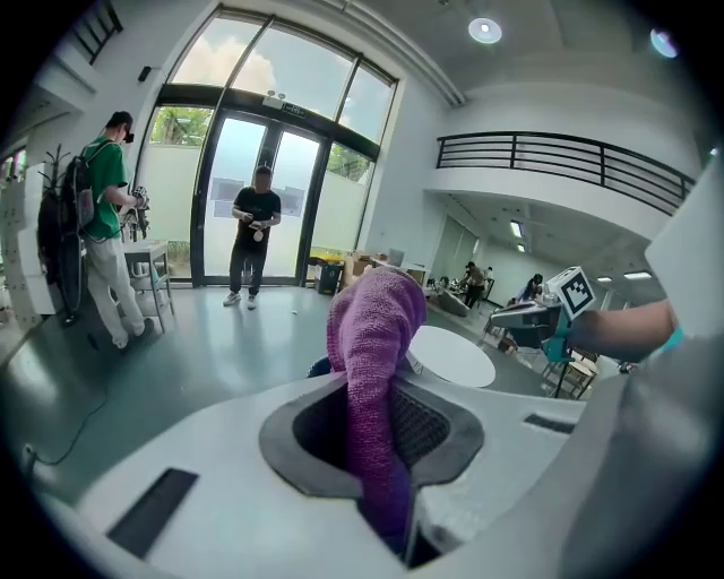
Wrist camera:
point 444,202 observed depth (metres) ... 3.74
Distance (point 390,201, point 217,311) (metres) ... 3.08
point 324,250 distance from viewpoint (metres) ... 2.84
